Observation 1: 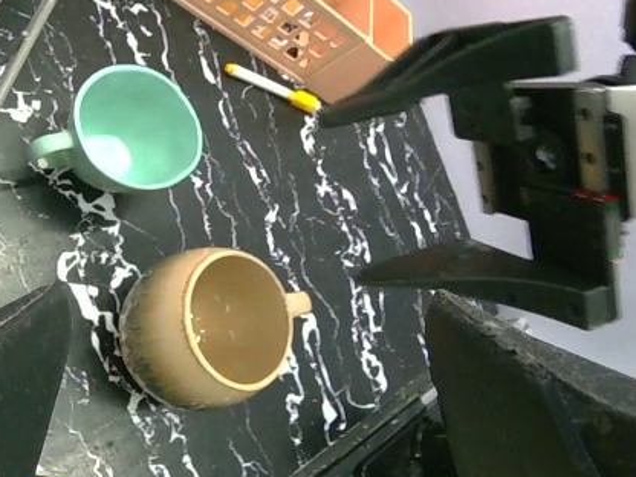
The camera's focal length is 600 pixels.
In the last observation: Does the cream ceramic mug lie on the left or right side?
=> Left
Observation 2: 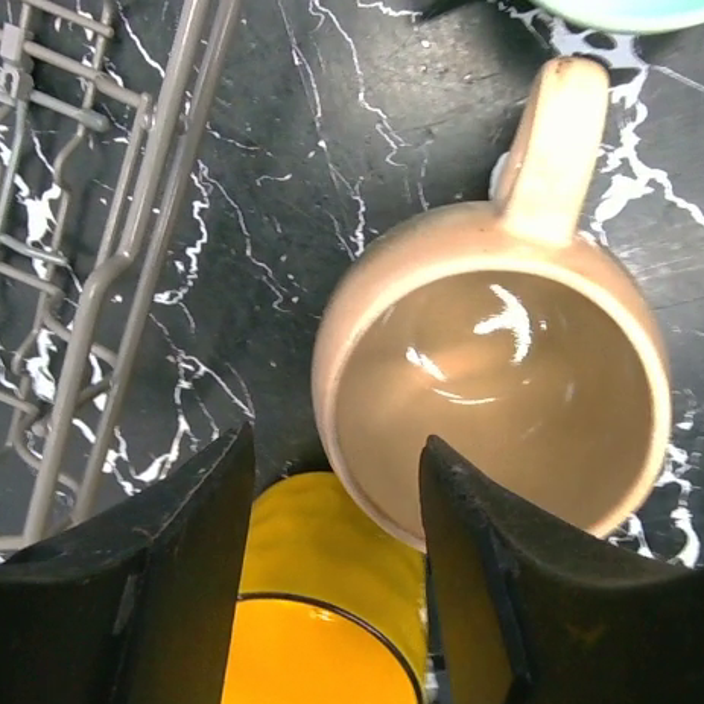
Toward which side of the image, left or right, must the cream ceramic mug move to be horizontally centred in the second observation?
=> Left
